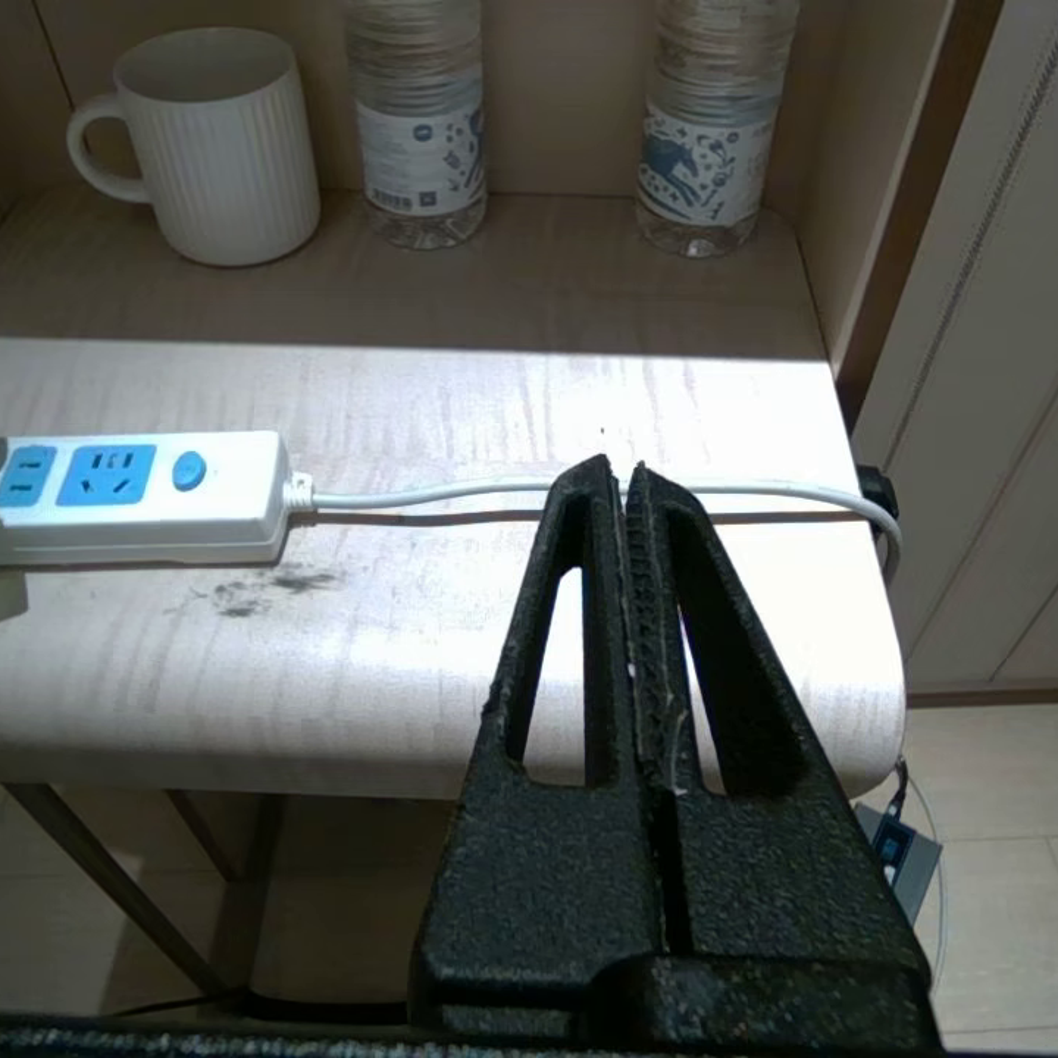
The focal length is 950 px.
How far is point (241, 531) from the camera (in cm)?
35.8
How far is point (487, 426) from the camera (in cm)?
41.3
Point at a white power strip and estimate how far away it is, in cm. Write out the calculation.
Pixel: (128, 497)
Opposite edges: (75, 437), (78, 563)
Size in pixels = sqrt((78 - 75)^2 + (563 - 437)^2) = 126 px
True size ≈ 5.1 cm
Depth = focal length * true size / size in pixels = 950 * 5.1 / 126 = 38.5 cm
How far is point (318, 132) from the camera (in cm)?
53.5
